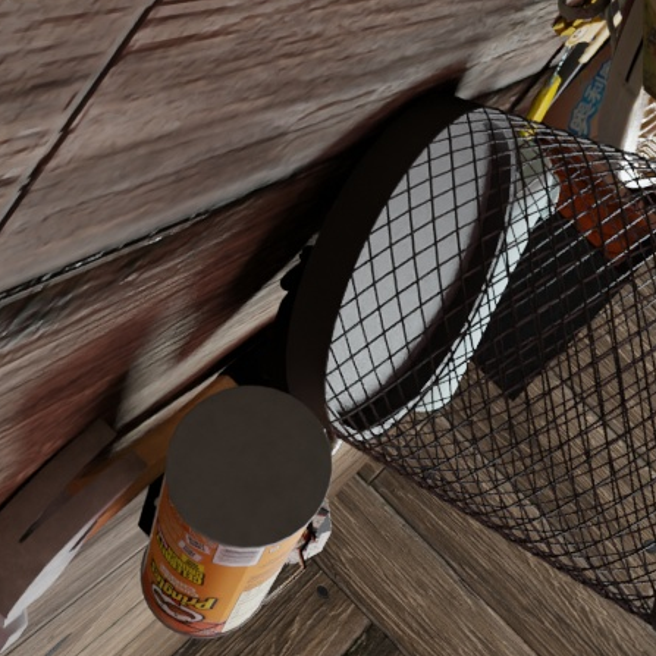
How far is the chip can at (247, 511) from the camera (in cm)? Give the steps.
Edges: (235, 387), (235, 630)
Physical span across the line of sight ≈ 12.5 cm
Apparent span = 630 − 387 = 243 px
Focal length ≈ 1350 px
Distance from the camera = focal length × physical span / apparent span = 1350 × 12.5 / 243 = 69.4 cm
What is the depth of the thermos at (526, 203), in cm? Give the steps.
Edges: (546, 129), (441, 408)
Physical span across the line of sight ≈ 19.4 cm
Apparent span = √((546 − 441)² + (408 − 129)²) = 298 px
Distance from the camera = focal length × physical span / apparent span = 1350 × 19.4 / 298 = 87.9 cm
